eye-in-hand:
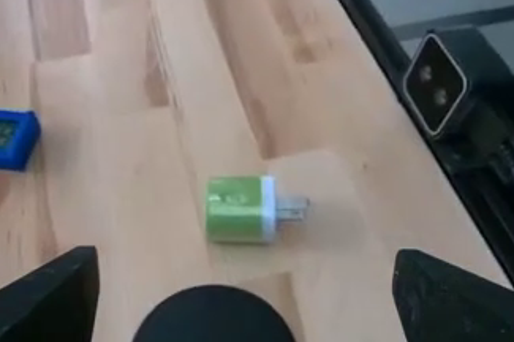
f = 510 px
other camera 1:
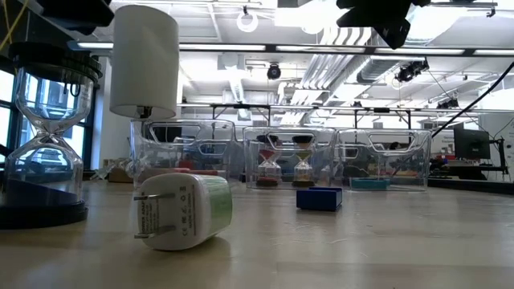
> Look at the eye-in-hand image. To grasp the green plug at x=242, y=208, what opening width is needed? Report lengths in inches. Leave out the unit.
1.3
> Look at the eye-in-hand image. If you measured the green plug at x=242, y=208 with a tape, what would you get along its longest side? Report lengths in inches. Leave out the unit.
2.0
